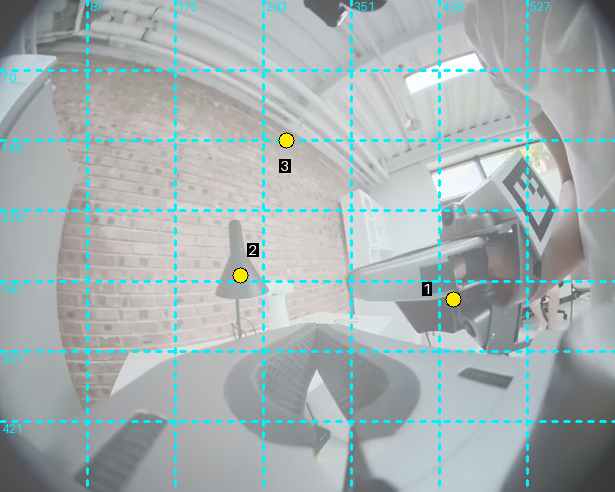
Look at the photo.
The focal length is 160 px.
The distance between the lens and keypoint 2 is 0.39 metres.
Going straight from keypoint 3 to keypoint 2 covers 1.58 metres.
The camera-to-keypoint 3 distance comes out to 1.47 metres.
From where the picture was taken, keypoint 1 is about 0.11 metres away.
